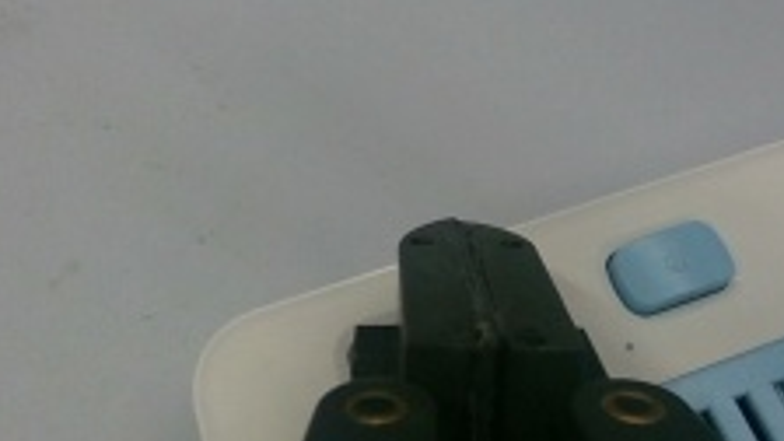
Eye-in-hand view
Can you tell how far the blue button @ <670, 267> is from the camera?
about 0.115 m
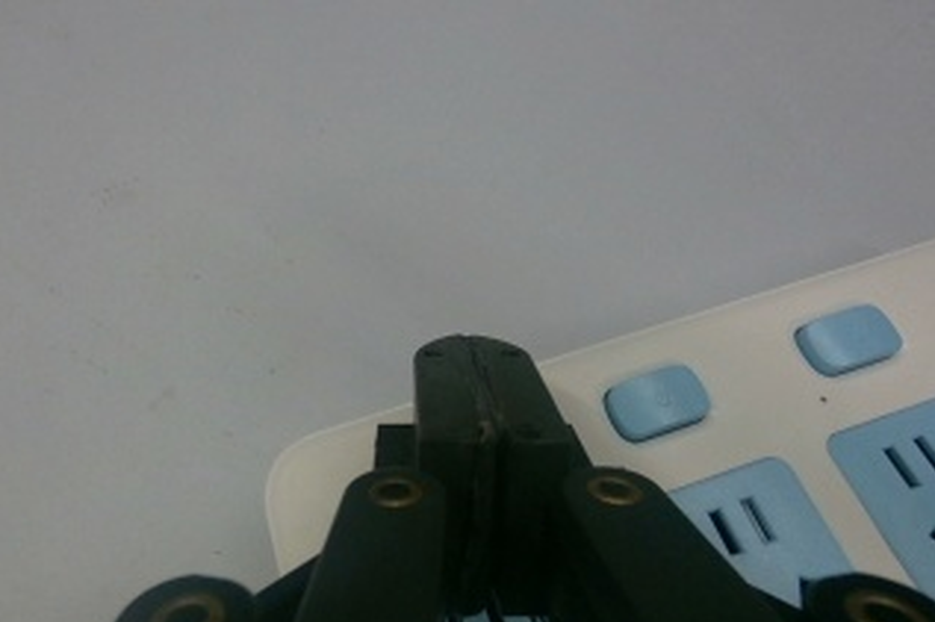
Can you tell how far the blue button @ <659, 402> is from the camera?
about 0.118 m
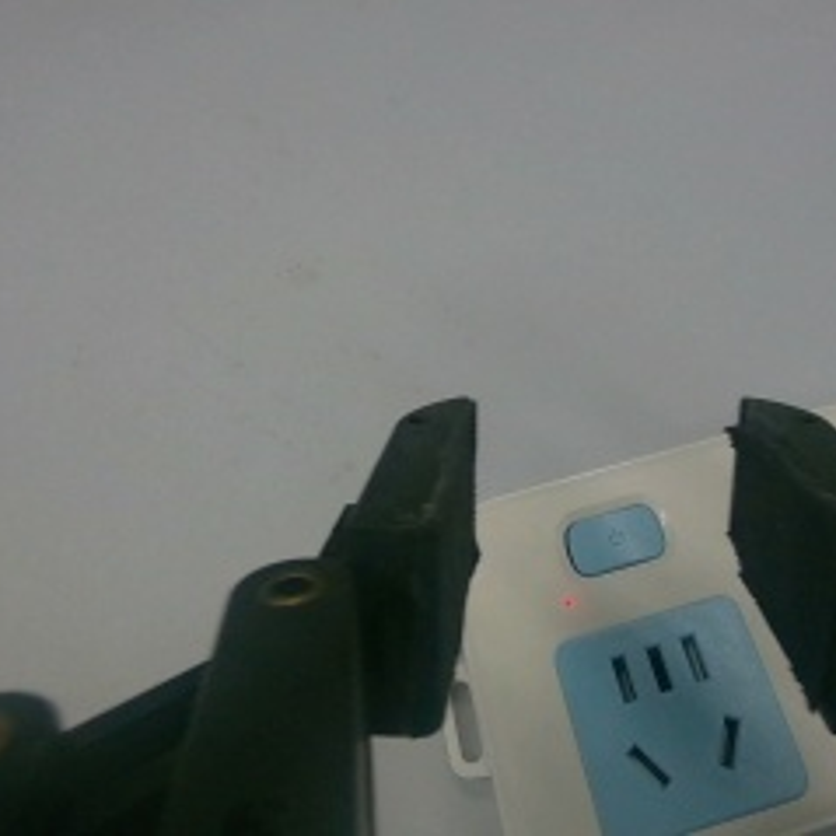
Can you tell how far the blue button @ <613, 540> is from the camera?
about 0.143 m
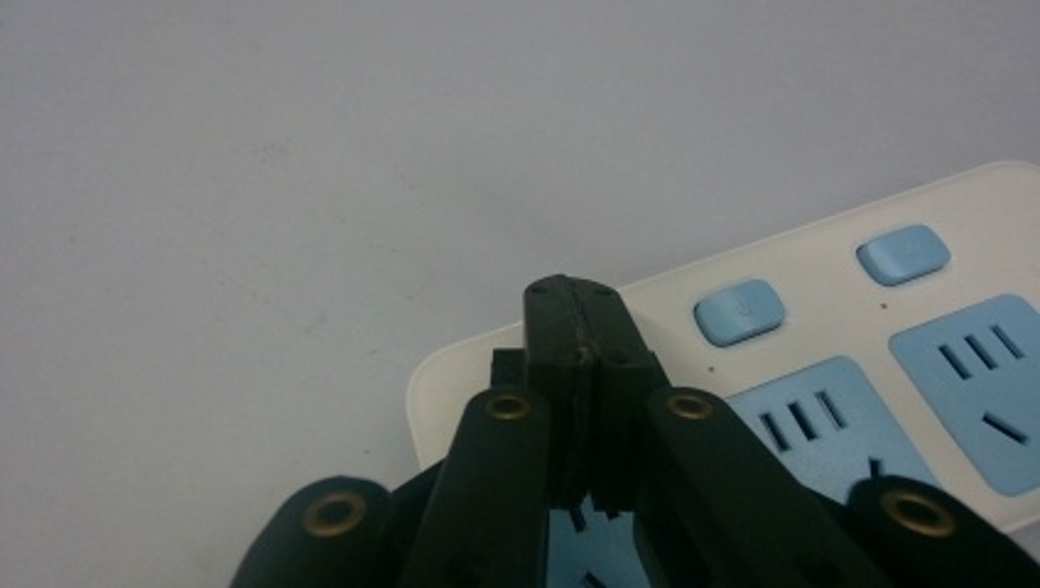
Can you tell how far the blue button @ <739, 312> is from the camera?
about 0.114 m
